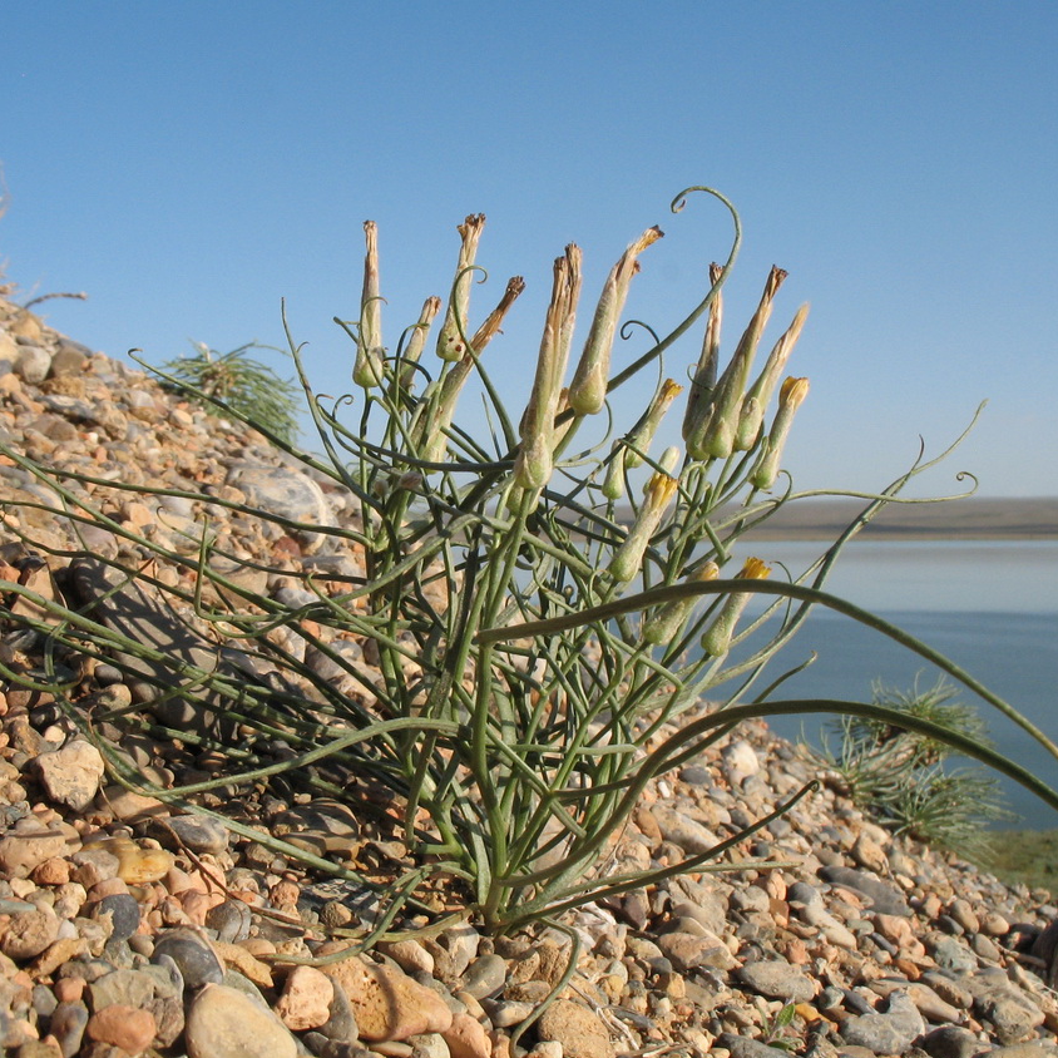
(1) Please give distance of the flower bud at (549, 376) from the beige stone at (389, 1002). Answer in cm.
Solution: 12.4 centimeters or so.
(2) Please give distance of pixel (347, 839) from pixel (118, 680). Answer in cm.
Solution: 7.1 centimeters or so.
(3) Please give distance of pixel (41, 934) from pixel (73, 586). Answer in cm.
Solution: 14.6 centimeters or so.
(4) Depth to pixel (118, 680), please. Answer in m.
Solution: 0.340 meters from the camera.
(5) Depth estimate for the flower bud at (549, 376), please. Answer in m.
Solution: 0.217 meters or so.
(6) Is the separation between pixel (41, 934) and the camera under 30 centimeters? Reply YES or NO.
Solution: YES.
